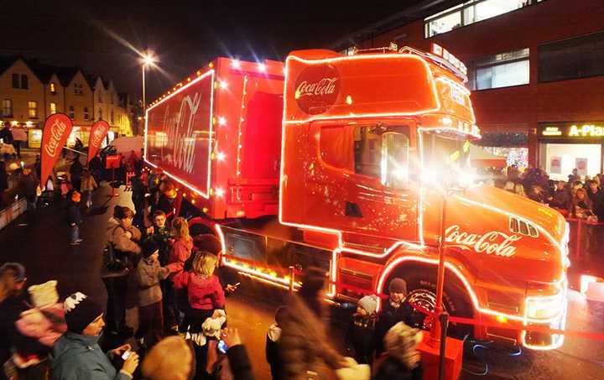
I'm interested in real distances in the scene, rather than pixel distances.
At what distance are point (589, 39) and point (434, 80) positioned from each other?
1625cm

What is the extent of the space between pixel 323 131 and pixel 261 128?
1487mm

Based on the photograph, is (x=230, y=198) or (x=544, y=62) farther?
(x=544, y=62)

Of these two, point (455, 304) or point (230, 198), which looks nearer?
point (455, 304)

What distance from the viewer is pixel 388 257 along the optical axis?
592 cm

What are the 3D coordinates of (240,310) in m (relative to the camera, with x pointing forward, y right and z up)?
(7.22, -0.99, -1.93)

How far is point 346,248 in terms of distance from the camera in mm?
6160

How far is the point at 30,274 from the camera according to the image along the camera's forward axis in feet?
29.2

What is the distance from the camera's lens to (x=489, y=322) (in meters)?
5.16

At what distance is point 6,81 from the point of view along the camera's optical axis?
5212 cm

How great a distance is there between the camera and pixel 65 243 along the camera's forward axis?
1188 cm

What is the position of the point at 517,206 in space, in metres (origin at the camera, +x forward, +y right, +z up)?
(5.56, 2.65, -0.21)

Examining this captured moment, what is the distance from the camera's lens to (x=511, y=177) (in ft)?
53.7

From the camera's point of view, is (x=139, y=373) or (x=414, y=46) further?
(x=414, y=46)

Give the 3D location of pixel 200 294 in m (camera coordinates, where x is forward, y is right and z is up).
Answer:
(4.81, -1.09, -1.12)

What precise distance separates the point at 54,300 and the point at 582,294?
8805 mm

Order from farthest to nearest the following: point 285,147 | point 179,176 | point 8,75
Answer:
1. point 8,75
2. point 179,176
3. point 285,147

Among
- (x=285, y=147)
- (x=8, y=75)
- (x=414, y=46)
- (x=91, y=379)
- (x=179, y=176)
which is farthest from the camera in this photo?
(x=8, y=75)

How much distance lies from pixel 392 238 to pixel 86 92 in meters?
67.5

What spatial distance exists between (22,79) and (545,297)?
62.3m

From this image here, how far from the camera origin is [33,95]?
54.8 meters

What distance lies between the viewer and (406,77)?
217 inches

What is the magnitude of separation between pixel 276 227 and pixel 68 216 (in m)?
6.91
